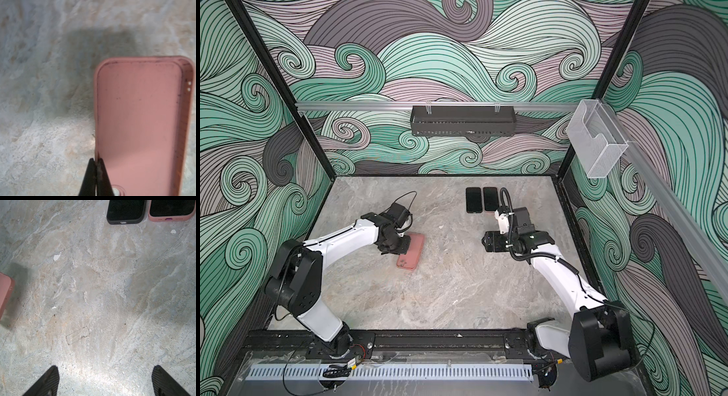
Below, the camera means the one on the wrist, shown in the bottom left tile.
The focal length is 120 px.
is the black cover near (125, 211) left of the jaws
no
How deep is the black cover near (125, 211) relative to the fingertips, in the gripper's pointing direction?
The remaining forward travel before the fingers are even with the black cover near (125, 211) is 223 mm.
